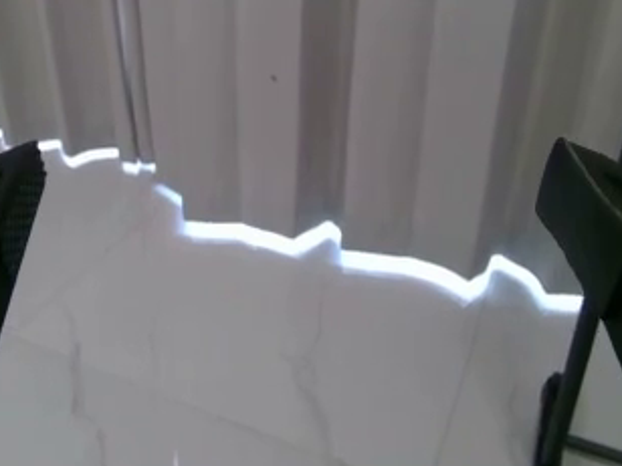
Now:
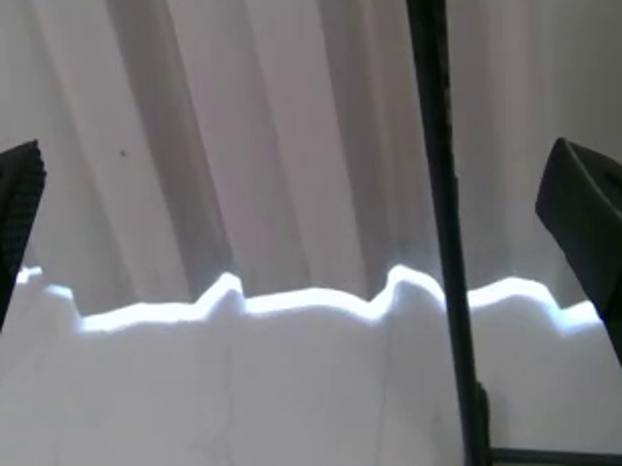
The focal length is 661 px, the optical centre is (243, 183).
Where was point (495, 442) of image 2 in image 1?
[573, 430]
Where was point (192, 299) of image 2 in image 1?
[292, 235]
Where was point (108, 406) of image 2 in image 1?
[202, 303]
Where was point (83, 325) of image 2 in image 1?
[185, 229]
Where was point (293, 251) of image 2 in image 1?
[406, 213]
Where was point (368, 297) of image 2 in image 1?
[468, 277]
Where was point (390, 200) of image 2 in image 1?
[515, 190]
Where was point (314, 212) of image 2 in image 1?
[438, 182]
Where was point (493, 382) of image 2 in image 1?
hidden
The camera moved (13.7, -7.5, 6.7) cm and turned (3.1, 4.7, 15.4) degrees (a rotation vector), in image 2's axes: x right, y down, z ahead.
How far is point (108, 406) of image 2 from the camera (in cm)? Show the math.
Same point in image 1: (202, 303)
Lens distortion: small
Without the rotation = (202, 303) rotated by (-3.1, -4.7, -15.4) degrees = (186, 355)
Parallax in x = 186 − 108 = 78 px
Pixels from centre = 186 − 243 = -57 px
Depth = (focal length × move right − pixels from centre × move ahead) ÷ parallax = (661 × 13.7 − (-57) × 6.7) ÷ 78 = (9055.7 − (-381.9)) ÷ 78 = 9437.6 ÷ 78 = 121.0 cm
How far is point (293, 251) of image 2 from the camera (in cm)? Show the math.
Same point in image 1: (406, 213)
Lens distortion: small
Without the rotation = (406, 213) rotated by (-3.1, -4.7, -15.4) degrees = (357, 211)
Parallax in x = 357 − 293 = 64 px
Pixels from centre = 357 − 243 = 114 px
Depth = (focal length × move right − pixels from centre × move ahead) ÷ parallax = (661 × 13.7 − 114 × 6.7) ÷ 64 = (9055.7 − 763.8) ÷ 64 = 8291.9 ÷ 64 = 129.6 cm
